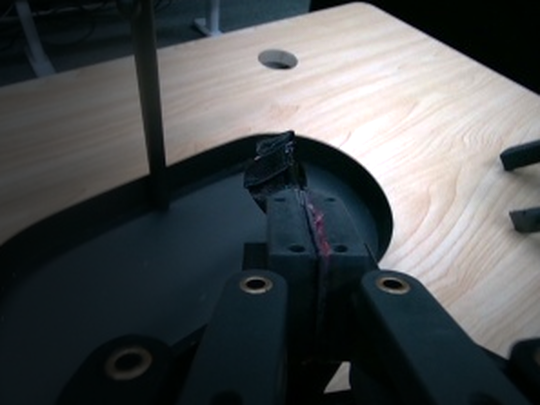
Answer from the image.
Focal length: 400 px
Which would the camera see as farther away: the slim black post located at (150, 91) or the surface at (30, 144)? surface at (30, 144)
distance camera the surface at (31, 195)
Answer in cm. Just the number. 30.4
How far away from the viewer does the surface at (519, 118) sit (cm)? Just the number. 46.4
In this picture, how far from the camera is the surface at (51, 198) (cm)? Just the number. 30.5
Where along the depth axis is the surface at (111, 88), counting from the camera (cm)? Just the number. 40.7
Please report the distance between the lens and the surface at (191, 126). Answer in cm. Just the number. 38.3
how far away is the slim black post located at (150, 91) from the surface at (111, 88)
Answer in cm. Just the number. 22.2
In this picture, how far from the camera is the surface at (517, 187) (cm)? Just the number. 38.0
